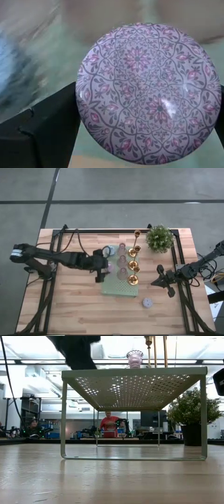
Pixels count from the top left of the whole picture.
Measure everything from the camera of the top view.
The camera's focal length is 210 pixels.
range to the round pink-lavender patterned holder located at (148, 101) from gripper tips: 2.8 cm
